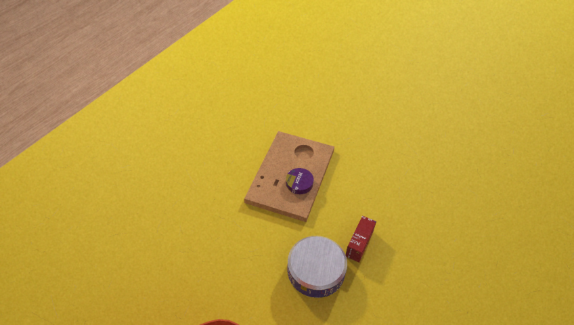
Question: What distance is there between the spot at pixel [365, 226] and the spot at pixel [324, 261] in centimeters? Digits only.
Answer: 8.9

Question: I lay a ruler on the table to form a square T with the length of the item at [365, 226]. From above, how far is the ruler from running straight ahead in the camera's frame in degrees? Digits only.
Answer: 63

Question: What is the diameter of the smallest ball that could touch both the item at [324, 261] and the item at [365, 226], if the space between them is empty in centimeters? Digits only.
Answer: 0.9

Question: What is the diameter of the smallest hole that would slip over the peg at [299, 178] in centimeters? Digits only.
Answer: 4.6

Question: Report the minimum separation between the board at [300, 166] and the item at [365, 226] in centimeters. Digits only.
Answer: 7.8

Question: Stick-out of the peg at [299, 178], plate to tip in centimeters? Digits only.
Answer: 1.2

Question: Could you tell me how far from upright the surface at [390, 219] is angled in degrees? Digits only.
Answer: 90

